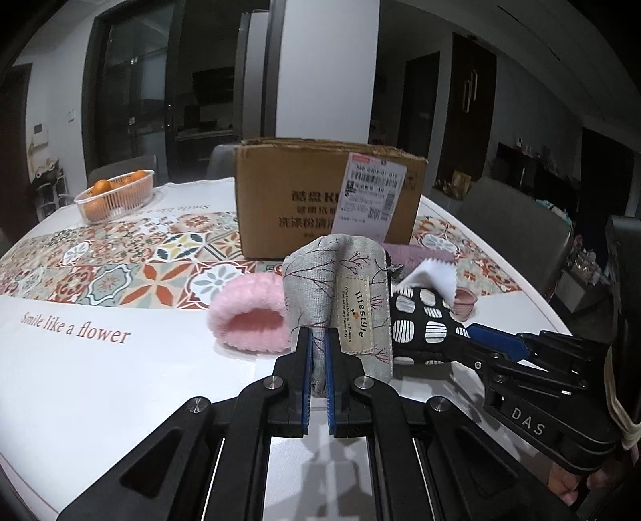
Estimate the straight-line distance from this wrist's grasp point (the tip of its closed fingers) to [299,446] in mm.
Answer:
88

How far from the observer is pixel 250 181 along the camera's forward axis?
0.260 meters

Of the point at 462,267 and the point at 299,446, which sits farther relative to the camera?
the point at 462,267

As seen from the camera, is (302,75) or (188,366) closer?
(188,366)

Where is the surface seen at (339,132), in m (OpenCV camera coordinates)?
(0.138, -0.869, 1.355)

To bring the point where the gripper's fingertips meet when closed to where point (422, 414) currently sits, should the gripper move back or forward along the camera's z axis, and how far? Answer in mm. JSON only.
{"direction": "back", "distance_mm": 68}

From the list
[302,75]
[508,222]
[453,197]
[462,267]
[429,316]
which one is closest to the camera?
[429,316]

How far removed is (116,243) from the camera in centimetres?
35.1

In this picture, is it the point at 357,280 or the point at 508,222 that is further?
the point at 508,222

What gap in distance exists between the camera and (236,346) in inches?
7.82

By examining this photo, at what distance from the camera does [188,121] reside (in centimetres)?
281.1

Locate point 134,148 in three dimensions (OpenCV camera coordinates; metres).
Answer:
(-1.336, -0.906, 1.257)

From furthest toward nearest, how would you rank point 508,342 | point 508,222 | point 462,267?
point 508,222, point 462,267, point 508,342

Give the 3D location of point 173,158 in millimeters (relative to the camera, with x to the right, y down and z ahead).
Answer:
(-1002, -793, 1368)

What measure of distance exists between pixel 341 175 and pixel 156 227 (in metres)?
0.374

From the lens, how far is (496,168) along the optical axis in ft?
6.609

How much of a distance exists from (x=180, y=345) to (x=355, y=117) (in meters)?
1.555

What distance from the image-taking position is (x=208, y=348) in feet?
0.668

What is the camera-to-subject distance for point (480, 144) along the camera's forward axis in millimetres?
2070

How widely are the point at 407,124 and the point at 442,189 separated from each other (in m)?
1.366

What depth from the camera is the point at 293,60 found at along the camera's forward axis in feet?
3.444

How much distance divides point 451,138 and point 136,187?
273.0cm

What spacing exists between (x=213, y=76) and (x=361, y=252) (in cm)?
388.8

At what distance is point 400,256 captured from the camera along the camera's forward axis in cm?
28.4

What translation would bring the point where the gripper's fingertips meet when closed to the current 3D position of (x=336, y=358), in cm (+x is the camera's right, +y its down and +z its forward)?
(0.8, 0.0, -3.6)

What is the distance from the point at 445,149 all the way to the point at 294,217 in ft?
8.543

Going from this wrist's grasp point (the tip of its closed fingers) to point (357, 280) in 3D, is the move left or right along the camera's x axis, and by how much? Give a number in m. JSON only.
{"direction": "right", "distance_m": 0.023}
